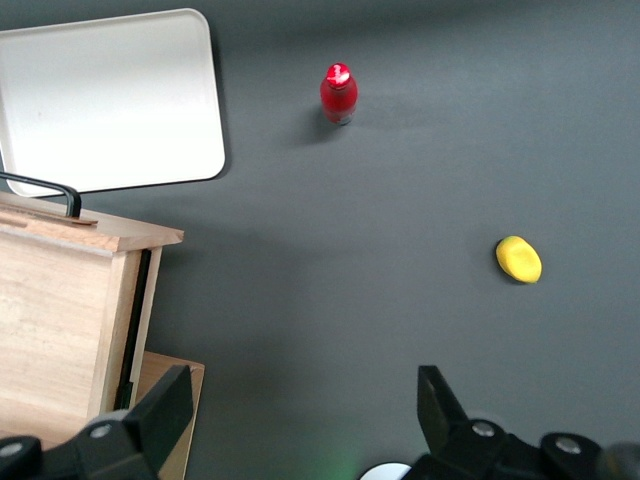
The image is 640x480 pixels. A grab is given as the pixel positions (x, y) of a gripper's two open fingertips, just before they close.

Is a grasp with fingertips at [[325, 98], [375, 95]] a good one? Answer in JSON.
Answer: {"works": false, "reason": "slips"}

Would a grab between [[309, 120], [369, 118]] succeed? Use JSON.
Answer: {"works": false, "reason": "misses"}

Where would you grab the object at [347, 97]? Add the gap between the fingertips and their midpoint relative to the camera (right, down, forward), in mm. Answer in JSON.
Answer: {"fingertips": [[316, 97], [363, 71]], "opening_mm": 65, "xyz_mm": [18, -188, 462]}

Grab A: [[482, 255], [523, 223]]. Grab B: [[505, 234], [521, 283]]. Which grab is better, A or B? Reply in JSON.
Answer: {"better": "B", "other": "slips"}

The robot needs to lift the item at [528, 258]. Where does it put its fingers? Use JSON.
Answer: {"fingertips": [[492, 271], [536, 244]]}

